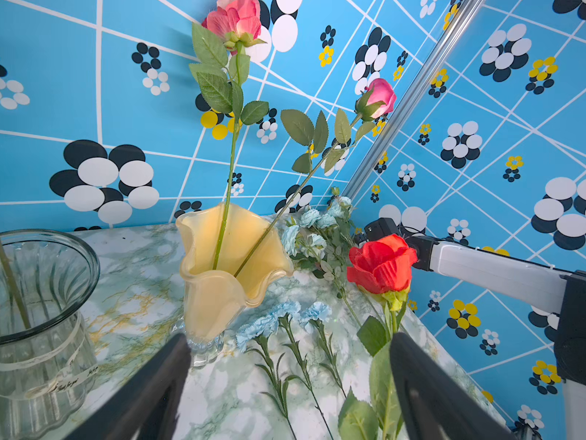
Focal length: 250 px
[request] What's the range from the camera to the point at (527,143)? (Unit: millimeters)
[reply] 599 millimeters
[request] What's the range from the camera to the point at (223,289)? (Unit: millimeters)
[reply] 269 millimeters
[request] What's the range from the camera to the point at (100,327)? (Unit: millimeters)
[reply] 373 millimeters
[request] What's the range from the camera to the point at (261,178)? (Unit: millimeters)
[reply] 660 millimeters
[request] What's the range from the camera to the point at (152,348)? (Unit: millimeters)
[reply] 388 millimeters
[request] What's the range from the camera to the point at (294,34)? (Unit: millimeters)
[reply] 441 millimeters
